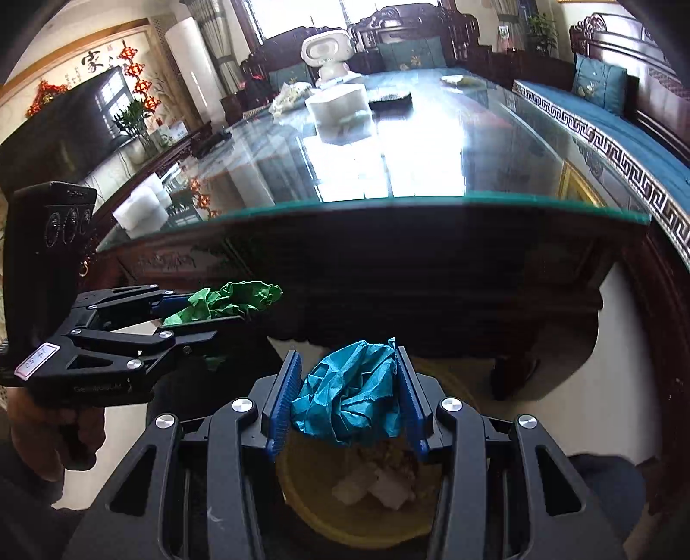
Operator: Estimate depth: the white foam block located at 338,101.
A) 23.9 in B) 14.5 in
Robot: B
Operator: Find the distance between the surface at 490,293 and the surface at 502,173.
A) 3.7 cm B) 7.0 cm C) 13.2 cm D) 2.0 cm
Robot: C
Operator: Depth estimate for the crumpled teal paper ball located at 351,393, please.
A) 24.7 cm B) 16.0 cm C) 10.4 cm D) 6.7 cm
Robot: C
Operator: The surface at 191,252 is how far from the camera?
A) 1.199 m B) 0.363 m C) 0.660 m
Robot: B
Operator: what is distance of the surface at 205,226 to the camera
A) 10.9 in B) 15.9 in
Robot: A
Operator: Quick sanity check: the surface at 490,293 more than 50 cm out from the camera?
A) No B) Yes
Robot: A
